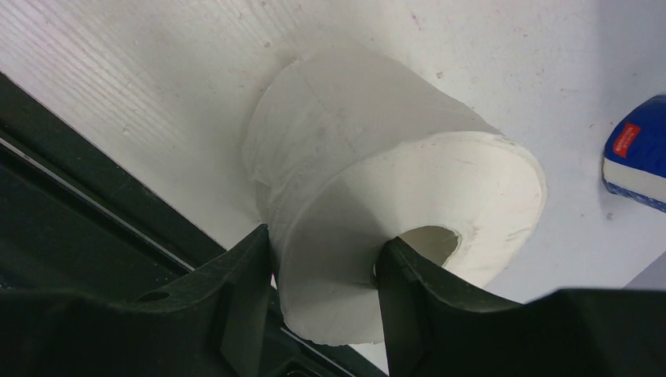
gap between jaw tips and the blue-wrapped paper towel roll at (634,151) in inches? Roughly is fine. About 13 inches
fingertips to the white roll at (378,161) under 5.4 inches? Yes
